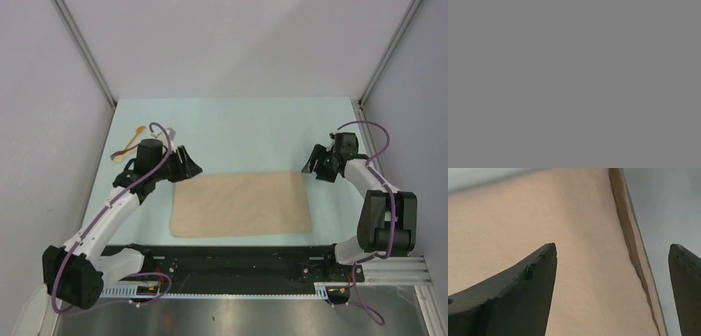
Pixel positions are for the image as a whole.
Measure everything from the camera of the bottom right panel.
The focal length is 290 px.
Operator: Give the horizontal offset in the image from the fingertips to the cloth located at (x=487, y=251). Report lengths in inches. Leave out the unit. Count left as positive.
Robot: 4.9
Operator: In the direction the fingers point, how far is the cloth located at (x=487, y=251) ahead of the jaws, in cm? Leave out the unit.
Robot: 7.0
